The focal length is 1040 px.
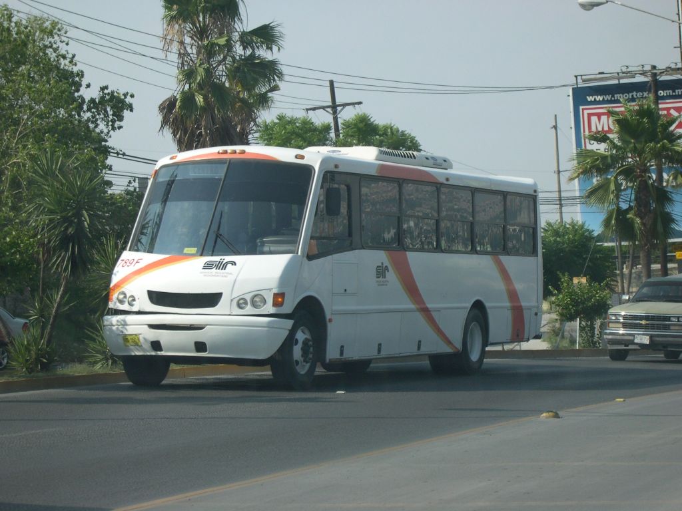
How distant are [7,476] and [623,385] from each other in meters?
10.4

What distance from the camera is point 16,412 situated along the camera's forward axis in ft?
37.4

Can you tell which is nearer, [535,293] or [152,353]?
[152,353]

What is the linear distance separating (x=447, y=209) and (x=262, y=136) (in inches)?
2246

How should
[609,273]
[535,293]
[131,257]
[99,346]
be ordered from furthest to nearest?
[609,273], [535,293], [99,346], [131,257]

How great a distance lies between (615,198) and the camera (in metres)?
30.0

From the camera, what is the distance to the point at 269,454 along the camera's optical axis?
868cm

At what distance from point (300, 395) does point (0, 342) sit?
905 cm

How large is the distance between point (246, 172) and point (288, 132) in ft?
186

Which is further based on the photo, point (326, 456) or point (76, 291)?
point (76, 291)

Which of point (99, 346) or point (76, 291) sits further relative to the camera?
point (76, 291)

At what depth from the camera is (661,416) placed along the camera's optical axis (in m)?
10.9

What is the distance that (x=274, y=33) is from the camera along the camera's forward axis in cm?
2745

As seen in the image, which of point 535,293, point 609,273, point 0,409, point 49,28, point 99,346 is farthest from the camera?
point 609,273

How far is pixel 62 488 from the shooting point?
721 centimetres

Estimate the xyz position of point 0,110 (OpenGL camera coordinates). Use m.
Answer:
(-7.70, 3.29, -23.45)

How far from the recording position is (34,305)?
20.5 m

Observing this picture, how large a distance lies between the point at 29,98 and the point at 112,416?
49.5ft

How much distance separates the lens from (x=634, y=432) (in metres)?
9.61

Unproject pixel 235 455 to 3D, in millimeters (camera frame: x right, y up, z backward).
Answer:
(-875, -1659, -8602)

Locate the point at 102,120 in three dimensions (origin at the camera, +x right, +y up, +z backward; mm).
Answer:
(-7052, 3984, -30656)

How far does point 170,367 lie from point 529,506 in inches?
441

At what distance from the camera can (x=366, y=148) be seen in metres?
15.7
